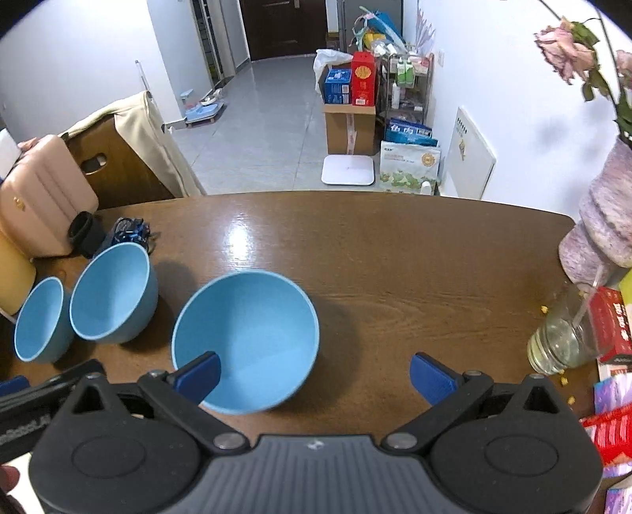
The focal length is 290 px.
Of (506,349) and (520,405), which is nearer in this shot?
(520,405)

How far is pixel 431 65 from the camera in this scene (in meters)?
1.22

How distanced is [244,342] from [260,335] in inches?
0.76

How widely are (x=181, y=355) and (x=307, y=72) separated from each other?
358.8 cm

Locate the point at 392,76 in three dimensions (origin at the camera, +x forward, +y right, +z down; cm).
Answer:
(132.3, 42.0, -117.6)

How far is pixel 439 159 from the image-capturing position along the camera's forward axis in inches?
49.57

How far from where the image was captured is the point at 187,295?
1.232ft

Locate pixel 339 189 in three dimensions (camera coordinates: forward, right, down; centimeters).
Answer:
(155.4, 11.6, -52.3)

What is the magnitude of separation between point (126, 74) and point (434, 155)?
8.326 ft

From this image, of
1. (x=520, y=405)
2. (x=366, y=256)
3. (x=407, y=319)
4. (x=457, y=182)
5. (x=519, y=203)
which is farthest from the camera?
(x=457, y=182)

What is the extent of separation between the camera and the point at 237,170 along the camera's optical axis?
5.753 ft

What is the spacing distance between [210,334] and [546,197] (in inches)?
29.14

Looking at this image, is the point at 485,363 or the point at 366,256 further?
the point at 366,256

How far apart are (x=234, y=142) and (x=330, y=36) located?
2.65 meters

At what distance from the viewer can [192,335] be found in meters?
0.29

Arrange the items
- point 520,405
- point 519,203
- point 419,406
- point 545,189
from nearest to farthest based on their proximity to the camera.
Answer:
point 520,405 < point 419,406 < point 545,189 < point 519,203

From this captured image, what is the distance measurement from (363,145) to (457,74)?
0.79 m

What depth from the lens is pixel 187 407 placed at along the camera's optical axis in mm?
68

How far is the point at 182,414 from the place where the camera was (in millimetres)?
64

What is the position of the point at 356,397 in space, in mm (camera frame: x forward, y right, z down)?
(294, 40, 119)

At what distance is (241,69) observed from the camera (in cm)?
316.0

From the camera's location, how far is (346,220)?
0.43 metres

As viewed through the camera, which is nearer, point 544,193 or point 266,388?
point 266,388
